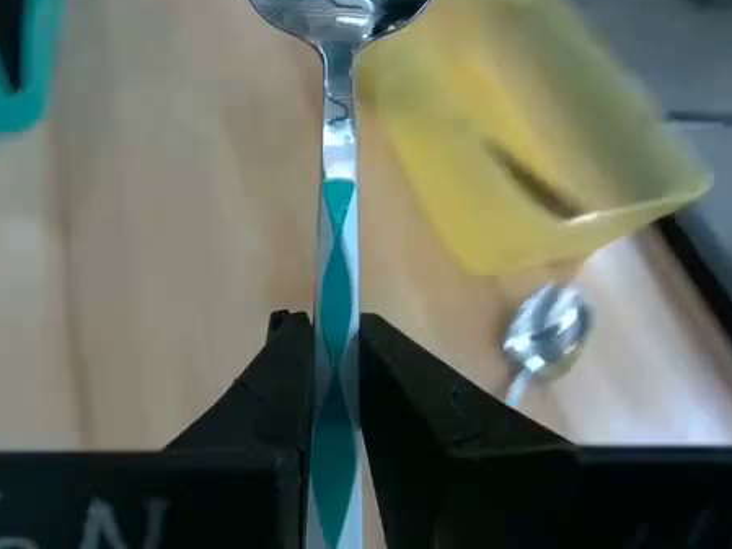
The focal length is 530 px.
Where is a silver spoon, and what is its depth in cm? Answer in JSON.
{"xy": [542, 329], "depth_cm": 26.0}
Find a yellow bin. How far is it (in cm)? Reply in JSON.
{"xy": [525, 142], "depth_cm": 35.6}
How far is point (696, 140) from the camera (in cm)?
191.7
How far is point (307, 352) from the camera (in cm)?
8.7
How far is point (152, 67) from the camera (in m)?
0.31
